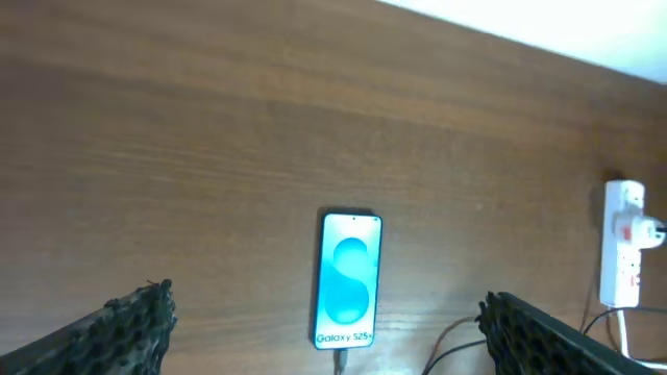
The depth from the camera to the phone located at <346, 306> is 396 millimeters.
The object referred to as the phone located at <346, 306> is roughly 155 millimeters long.
